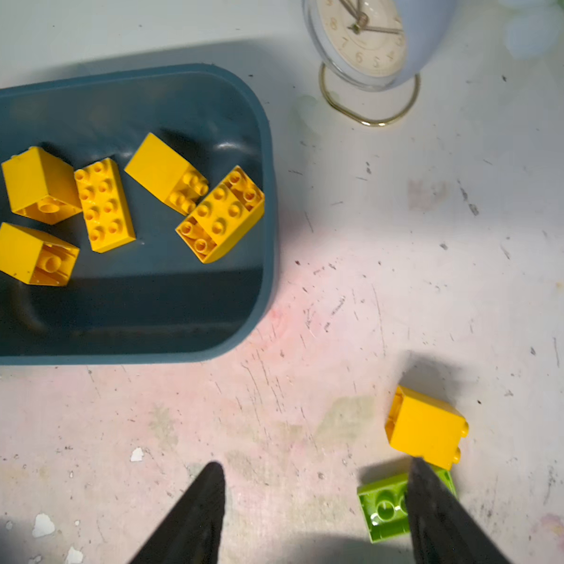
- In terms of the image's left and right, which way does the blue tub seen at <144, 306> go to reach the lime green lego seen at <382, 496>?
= right
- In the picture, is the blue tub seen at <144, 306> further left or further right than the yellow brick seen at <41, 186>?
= right
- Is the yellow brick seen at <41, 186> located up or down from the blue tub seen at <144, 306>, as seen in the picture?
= up
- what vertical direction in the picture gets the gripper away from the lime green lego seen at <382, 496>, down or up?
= up
